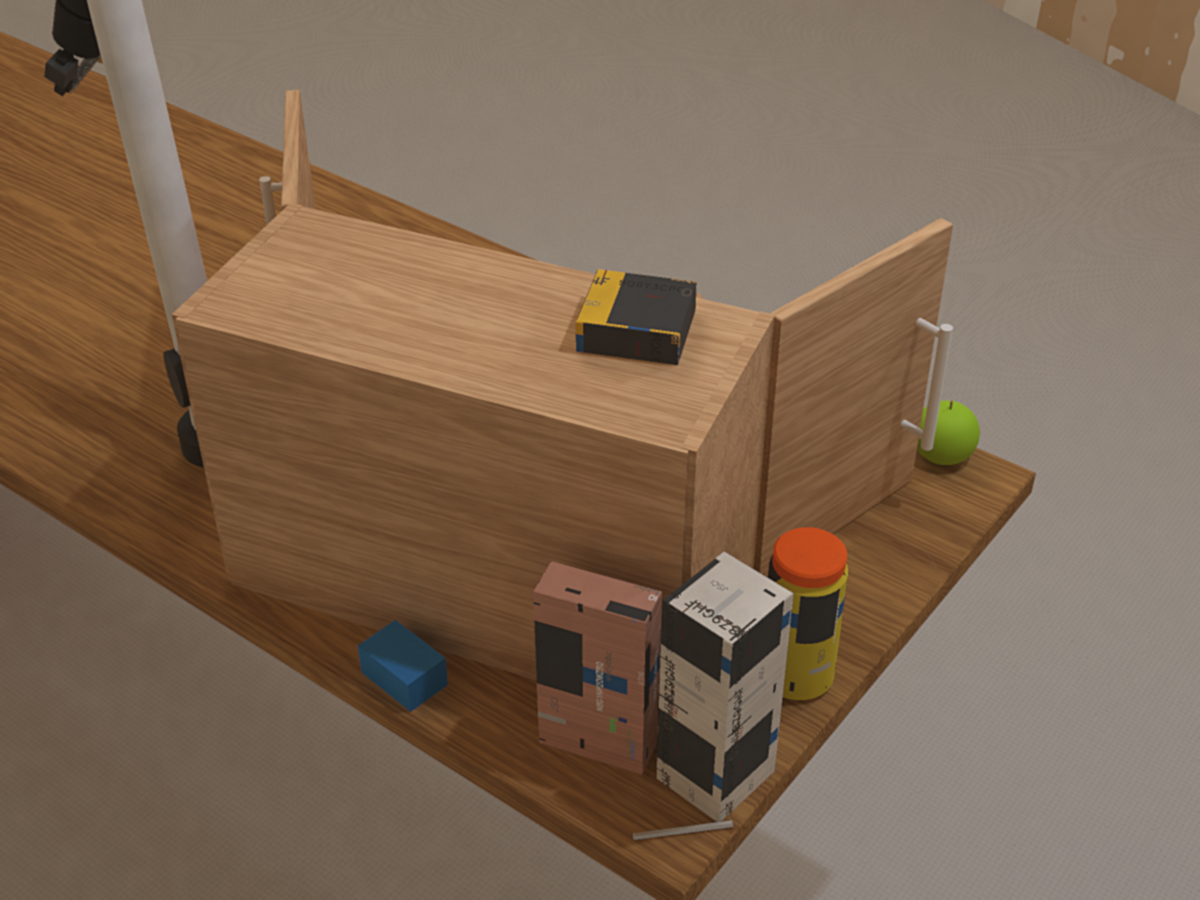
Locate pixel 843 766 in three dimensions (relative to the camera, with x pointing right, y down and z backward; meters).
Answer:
(0.358, 0.466, -2.365)

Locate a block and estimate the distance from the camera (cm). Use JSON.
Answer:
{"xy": [403, 665], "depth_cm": 135.7}

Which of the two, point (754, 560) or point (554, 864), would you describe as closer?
point (754, 560)

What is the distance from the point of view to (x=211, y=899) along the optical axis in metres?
2.193

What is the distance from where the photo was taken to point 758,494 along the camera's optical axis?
4.614 ft

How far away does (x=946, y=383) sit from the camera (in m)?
3.067

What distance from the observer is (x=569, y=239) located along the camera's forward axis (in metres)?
3.456

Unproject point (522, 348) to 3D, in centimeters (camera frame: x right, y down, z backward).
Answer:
(-6.1, -7.9, -125.6)

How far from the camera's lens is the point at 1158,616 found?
2597 mm

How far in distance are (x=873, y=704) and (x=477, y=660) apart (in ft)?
3.913

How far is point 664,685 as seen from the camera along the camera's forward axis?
123.0 centimetres

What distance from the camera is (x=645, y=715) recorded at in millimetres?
1269

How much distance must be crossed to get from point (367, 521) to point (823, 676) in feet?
1.327

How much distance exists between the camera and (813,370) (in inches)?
53.36

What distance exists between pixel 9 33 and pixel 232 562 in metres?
3.248

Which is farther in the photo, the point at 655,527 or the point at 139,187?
the point at 139,187

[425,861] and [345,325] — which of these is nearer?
[345,325]

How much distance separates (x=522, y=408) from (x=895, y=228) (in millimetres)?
2434
